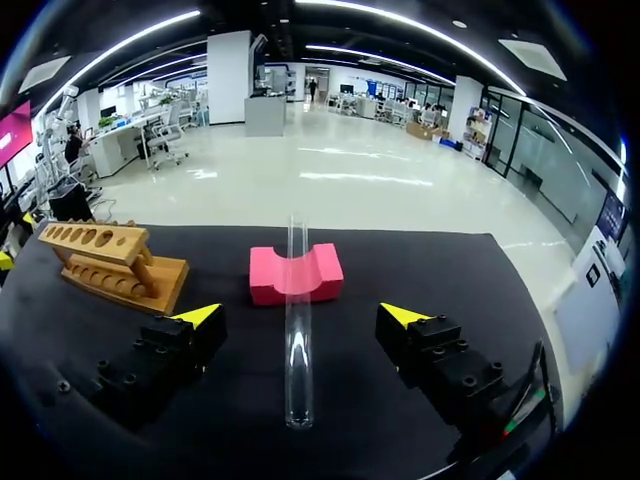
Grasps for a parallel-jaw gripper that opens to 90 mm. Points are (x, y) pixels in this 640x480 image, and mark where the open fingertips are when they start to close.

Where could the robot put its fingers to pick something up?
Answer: [[277, 252], [348, 290]]

